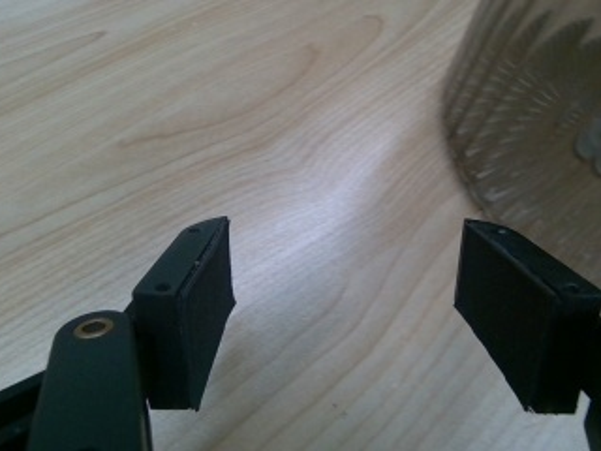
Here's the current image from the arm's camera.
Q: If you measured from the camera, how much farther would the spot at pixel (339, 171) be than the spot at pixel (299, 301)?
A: 2.4 centimeters
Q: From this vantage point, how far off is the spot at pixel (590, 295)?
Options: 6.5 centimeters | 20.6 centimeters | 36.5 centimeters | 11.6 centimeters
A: 6.5 centimeters
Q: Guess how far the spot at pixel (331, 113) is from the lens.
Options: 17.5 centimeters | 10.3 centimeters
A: 17.5 centimeters
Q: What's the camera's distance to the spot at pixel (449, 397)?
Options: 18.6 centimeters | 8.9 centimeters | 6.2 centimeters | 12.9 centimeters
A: 12.9 centimeters
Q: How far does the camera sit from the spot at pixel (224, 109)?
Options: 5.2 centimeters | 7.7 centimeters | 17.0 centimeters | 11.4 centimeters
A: 17.0 centimeters
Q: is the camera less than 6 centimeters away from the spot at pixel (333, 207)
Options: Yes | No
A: No
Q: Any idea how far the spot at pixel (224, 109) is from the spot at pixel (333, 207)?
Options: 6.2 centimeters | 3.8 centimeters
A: 6.2 centimeters
